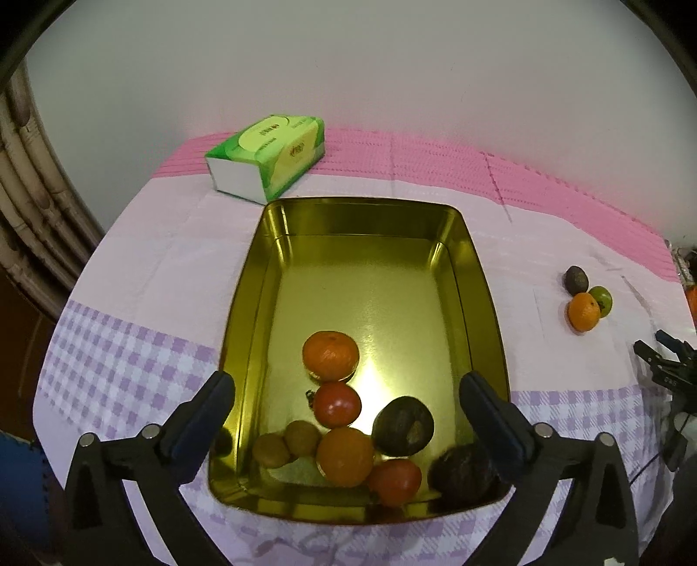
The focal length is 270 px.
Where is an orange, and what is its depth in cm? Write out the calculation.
Pixel: (330, 354)
Edge pixels: (302, 356), (359, 356)
Apparent size = 359 - 302 = 57 px
True size ≈ 3.7 cm
Distance from the camera = focal length * true size / apparent size = 270 * 3.7 / 57 = 17.5 cm
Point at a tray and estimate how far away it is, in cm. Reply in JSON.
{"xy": [390, 274], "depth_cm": 23.8}
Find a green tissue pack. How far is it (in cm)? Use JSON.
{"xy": [265, 158], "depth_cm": 24.8}
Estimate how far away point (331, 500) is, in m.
0.144
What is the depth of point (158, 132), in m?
0.403
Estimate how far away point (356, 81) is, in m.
0.321
